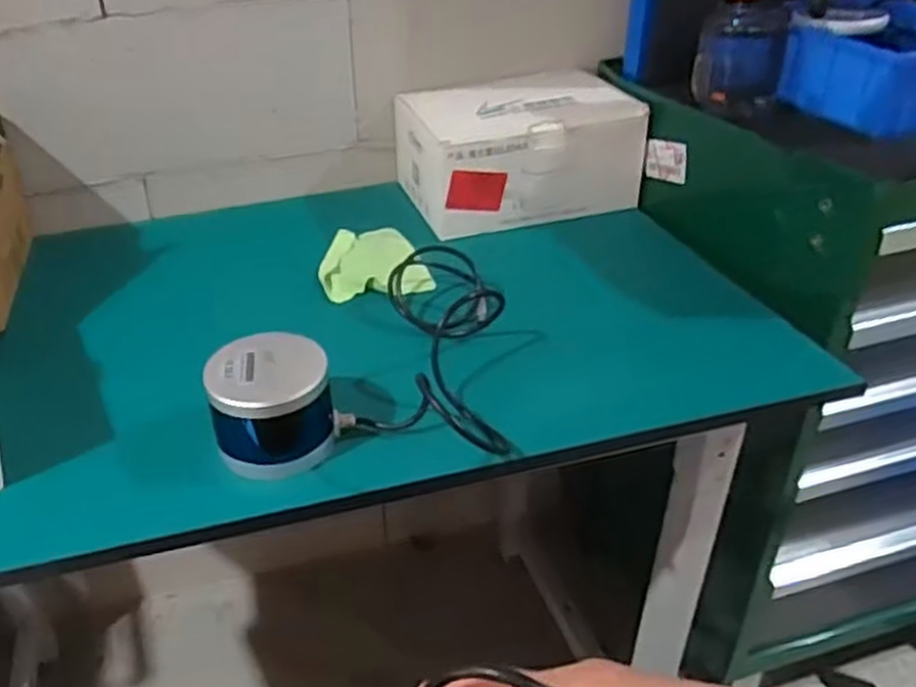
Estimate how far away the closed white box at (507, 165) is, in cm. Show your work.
Edges: (395, 171), (647, 134)
Actual size: about 33.1 cm
Size in the image = sqrt((647 - 395)^2 + (171 - 134)^2) = 255 px
Focal length: about 790 px
Depth = focal length * actual size / size in the image = 790 * 33.1 / 255 = 102.5 cm
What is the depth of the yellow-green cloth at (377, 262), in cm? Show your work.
Edges: (319, 283), (428, 269)
Actual size: about 12.6 cm
Size in the image = sqrt((428 - 319)^2 + (283 - 269)^2) = 110 px
Depth = focal length * actual size / size in the image = 790 * 12.6 / 110 = 90.5 cm
